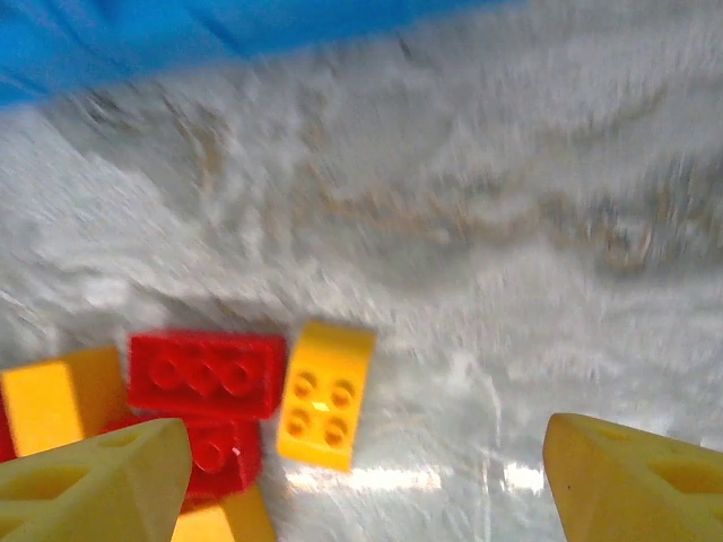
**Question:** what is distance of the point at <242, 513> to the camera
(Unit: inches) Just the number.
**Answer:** 7.3

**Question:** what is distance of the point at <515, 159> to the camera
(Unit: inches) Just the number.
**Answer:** 7.2

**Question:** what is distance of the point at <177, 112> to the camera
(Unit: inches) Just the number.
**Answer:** 8.0

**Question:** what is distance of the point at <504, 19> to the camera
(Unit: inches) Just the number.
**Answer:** 7.1

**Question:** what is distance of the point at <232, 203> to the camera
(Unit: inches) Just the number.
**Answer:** 7.9

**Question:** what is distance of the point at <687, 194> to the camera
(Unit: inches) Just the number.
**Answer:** 6.9

